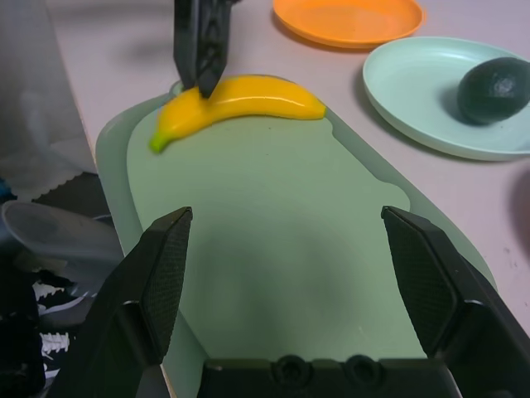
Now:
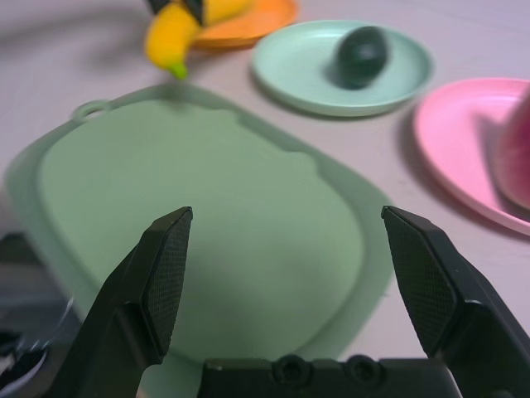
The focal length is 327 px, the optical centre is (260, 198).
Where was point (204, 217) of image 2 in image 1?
[273, 228]
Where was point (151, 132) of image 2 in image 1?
[242, 122]
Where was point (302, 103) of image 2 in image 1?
[408, 129]
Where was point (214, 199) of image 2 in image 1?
[289, 211]
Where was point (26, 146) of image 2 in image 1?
[124, 108]
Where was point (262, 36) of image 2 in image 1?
[380, 44]
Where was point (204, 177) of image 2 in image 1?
[283, 184]
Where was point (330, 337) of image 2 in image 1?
out of view
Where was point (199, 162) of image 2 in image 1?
[282, 166]
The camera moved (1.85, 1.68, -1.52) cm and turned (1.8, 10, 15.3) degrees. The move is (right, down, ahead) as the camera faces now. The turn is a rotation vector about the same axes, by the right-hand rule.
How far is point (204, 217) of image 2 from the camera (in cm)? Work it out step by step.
Same point in image 1: (273, 228)
Lens distortion: small
With the camera's turn undone = (273, 228) rotated by (-1.8, -10, -15.3) degrees = (225, 242)
Disparity in y = 242 - 217 = 25 px
Pixels from centre = 242 - 198 = 44 px
Depth = (focal length * move down - pixels from centre * move ahead) / disparity = (327 * 1.68 - 44 * (-1.52)) / 25 = (549.36 - (-66.88)) / 25 = 616.24 / 25 = 24.6 cm
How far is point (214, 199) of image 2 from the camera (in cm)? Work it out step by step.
Same point in image 1: (289, 211)
Lens distortion: small
With the camera's turn undone = (289, 211) rotated by (-1.8, -10, -15.3) degrees = (236, 221)
Disparity in x = 236 - 214 = 22 px
Pixels from centre = 236 - 260 = -24 px
Depth = (focal length * move right - pixels from centre * move ahead) / disparity = (327 * 1.85 - (-24) * (-1.52)) / 22 = (604.95 - 36.48) / 22 = 568.47 / 22 = 25.8 cm
